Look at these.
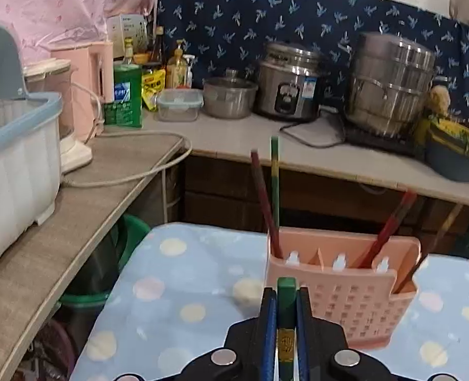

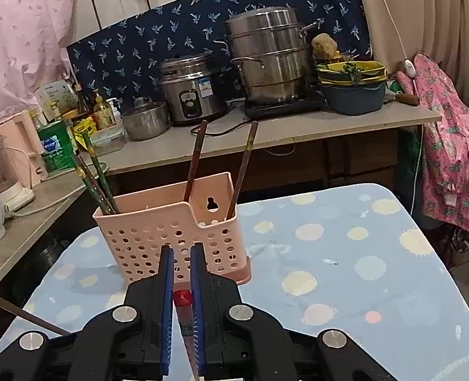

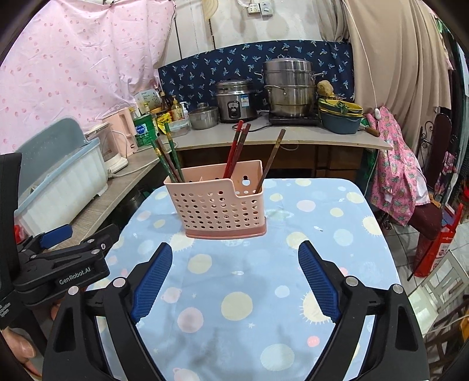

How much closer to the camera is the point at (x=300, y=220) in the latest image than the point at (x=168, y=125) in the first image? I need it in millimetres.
536 millimeters

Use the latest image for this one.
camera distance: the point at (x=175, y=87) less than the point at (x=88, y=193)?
No

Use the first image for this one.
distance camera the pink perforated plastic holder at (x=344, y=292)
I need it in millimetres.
303 millimeters

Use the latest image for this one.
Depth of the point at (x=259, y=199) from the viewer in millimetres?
330 millimeters

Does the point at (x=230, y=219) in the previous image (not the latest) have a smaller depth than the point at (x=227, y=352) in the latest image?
No

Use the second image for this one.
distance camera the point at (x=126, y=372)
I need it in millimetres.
64 millimeters

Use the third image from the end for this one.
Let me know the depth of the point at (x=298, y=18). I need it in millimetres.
1095 millimeters

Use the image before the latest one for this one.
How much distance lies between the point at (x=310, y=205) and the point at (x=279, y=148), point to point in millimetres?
394 millimeters

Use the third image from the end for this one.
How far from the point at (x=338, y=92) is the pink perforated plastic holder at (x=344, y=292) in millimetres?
1098 millimeters

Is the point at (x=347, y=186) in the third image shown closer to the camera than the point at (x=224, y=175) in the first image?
Yes

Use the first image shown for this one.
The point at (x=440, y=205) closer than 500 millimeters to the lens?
No

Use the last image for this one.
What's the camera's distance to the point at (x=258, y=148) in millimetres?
839 millimeters

